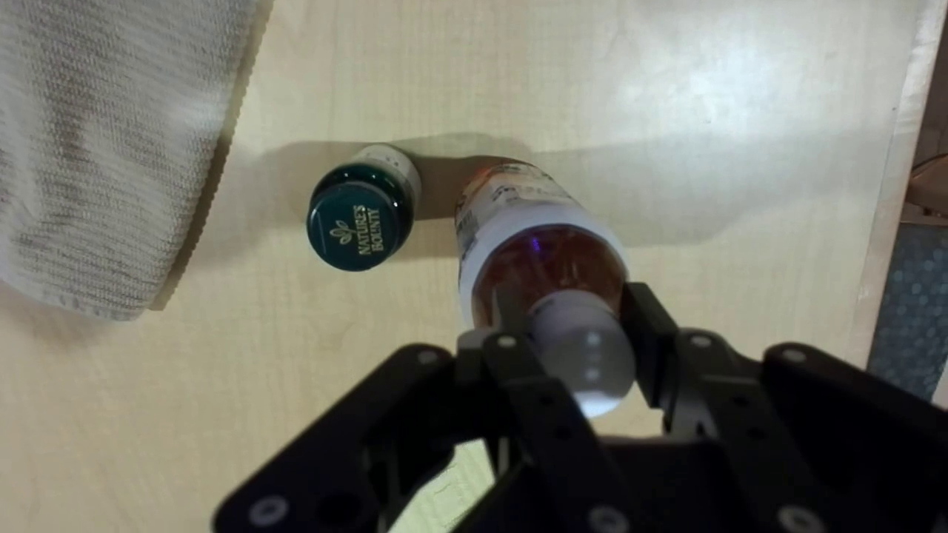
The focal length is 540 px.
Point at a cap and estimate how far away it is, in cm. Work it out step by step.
Position in the image: (353, 228)
Opposite edges: (309, 237), (397, 215)
Size in pixels = sqrt((397 - 309)^2 + (237 - 215)^2) = 91 px
True size: about 4.0 cm
Distance from the camera = focal length * true size / size in pixels = 540 * 4.0 / 91 = 23.7 cm
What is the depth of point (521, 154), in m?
0.337
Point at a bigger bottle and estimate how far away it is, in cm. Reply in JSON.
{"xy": [535, 243], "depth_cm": 19.2}
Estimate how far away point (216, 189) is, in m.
0.337
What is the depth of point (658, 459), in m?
0.092
